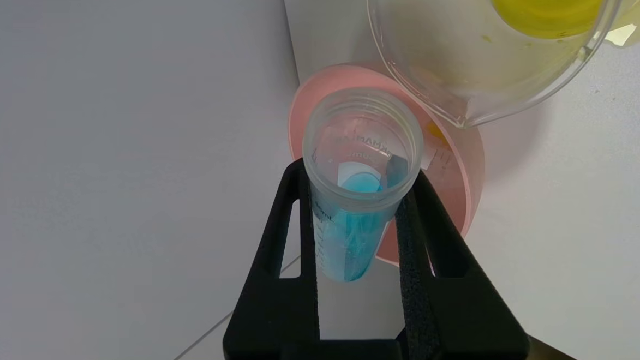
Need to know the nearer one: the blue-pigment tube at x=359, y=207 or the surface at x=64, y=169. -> I'd say the blue-pigment tube at x=359, y=207.
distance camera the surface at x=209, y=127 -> It's 29.8 cm away.
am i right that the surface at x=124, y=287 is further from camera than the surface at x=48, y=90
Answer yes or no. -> yes
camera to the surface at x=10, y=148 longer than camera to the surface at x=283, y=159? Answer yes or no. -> no
